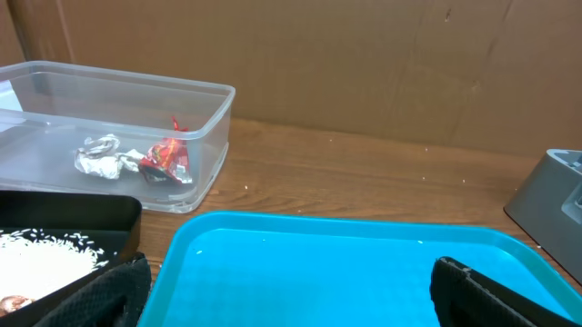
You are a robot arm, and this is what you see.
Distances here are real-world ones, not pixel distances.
I'm wondering how far point (x=481, y=239) is from point (x=280, y=183). -> ~26.9 centimetres
depth of point (x=481, y=239) -> ~36.4 centimetres
What depth would a depth sensor at the camera report for point (x=321, y=267)? -> ~30.4 centimetres
Need to know the nearer one: point (x=201, y=101) or point (x=334, y=282). -> point (x=334, y=282)
Could you work out the distance between point (x=201, y=101) and point (x=321, y=267)? -> ~29.9 centimetres
depth from camera for point (x=455, y=17) -> ~50.6 centimetres
Tell me how far into the scene point (x=410, y=61) sits, measured from the camera. -> ~54.4 centimetres
camera to point (x=280, y=183) distance pls -> ~42.9 centimetres
